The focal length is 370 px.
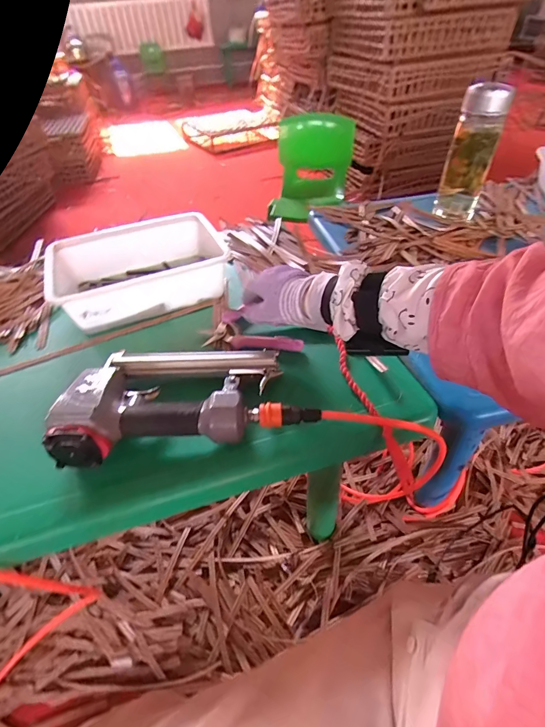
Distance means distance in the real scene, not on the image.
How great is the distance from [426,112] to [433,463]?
1.815m

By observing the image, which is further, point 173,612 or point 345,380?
point 173,612

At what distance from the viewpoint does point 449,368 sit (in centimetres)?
33.4

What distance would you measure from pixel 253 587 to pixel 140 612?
20.6cm

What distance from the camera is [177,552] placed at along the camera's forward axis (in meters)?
0.746

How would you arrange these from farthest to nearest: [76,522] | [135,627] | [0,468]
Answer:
[135,627], [0,468], [76,522]

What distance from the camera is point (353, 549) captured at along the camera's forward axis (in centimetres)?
73.8

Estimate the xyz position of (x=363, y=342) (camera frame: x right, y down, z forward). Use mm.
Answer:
(100, -23, 405)

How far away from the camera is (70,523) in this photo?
0.359 meters

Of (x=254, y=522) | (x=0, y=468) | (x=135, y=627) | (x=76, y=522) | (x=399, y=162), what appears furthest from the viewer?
(x=399, y=162)

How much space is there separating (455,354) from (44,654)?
82.1 cm

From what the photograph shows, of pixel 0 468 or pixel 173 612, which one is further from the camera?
pixel 173 612

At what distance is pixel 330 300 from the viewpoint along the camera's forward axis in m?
0.383

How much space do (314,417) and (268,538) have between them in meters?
0.505

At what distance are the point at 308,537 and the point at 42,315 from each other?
2.165ft

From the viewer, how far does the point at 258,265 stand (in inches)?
26.87

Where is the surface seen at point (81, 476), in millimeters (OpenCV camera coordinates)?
(-196, 116, 379)

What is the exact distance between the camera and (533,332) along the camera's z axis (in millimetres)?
229

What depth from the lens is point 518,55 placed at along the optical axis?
59.36 inches

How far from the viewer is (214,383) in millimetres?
461

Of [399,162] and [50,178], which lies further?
[50,178]

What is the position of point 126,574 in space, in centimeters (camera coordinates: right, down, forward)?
(-28.3, 41.1, 71.6)

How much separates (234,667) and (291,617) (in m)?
0.124
